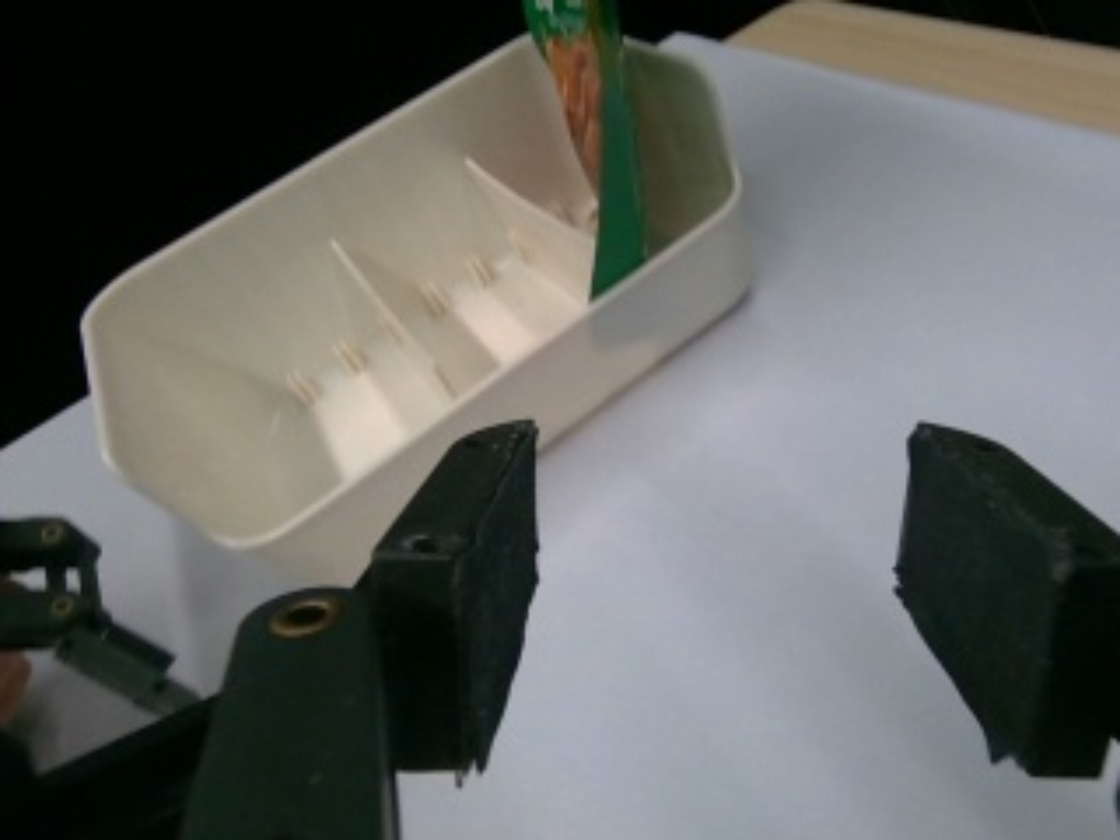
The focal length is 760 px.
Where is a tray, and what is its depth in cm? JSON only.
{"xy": [642, 330], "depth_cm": 28.5}
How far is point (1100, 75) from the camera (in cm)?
38.7
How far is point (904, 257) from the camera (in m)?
0.308
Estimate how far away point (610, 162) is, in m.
0.242
